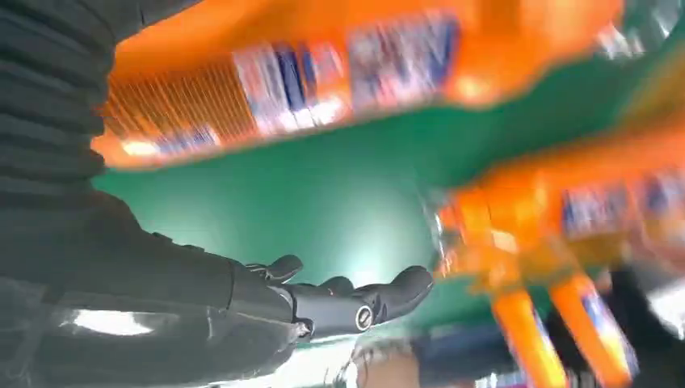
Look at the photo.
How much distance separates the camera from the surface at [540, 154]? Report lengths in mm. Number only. 312
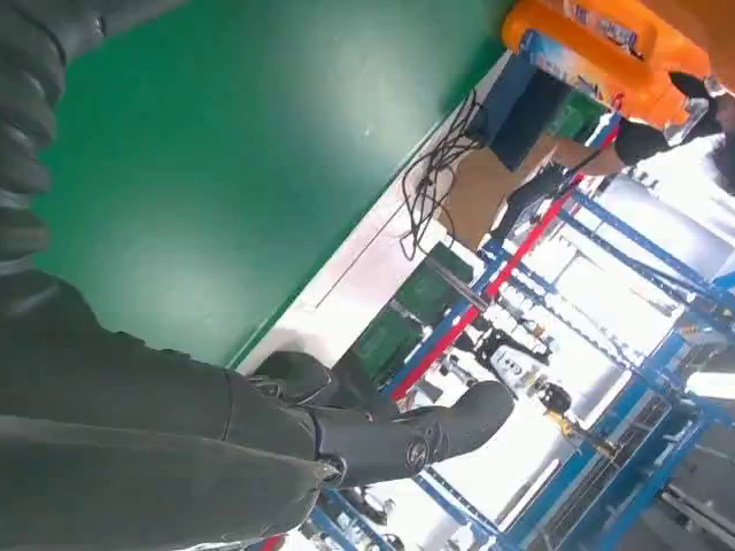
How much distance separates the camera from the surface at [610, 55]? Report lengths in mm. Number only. 674
